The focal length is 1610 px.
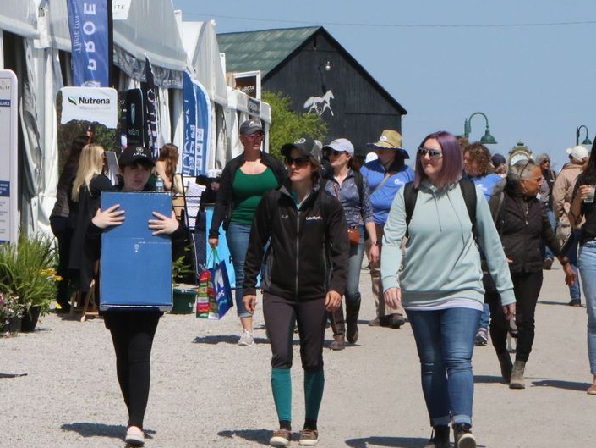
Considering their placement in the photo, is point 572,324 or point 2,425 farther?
point 572,324

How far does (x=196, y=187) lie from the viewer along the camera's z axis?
783 inches

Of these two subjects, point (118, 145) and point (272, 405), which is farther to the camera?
point (118, 145)

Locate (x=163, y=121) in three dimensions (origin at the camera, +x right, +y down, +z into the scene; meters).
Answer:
(-2.14, -1.63, 25.90)

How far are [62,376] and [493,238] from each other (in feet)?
14.9

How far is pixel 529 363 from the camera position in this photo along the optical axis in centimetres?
1336

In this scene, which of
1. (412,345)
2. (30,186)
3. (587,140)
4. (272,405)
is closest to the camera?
(272,405)

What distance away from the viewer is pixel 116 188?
31.0ft

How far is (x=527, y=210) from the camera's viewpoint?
12.1 meters

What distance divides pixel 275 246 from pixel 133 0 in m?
15.8

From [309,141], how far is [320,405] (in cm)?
188

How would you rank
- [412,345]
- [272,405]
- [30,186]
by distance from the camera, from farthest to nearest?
[30,186], [412,345], [272,405]

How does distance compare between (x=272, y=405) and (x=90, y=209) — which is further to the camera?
(x=90, y=209)

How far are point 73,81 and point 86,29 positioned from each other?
2.54ft

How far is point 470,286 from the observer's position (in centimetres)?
872

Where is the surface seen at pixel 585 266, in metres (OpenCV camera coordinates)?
(2.03, 0.30, 11.33)

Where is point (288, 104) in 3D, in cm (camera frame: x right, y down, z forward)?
(-46, -589, 7978)

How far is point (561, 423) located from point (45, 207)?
1073 cm

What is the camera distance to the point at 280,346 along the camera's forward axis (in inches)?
356

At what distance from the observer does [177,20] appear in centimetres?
2840

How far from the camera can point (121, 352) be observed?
9111 millimetres

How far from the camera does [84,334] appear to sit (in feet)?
51.2

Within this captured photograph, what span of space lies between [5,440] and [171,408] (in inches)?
64.3
